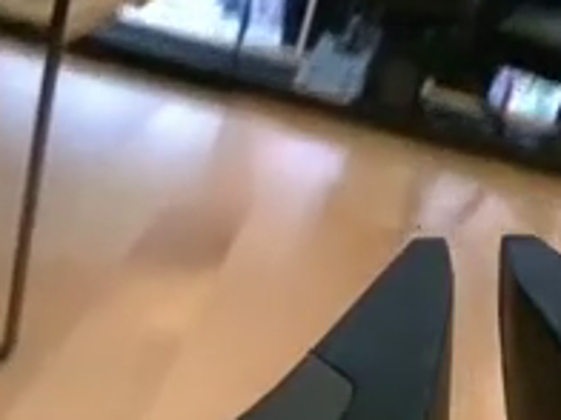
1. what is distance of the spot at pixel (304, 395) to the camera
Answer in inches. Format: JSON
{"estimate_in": 2.7}
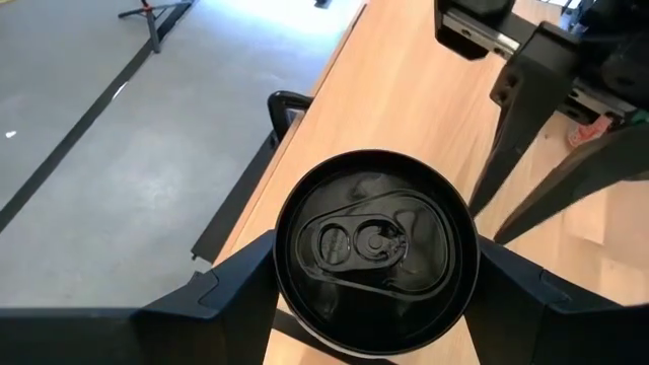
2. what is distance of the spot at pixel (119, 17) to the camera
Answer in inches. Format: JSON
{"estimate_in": 70.9}
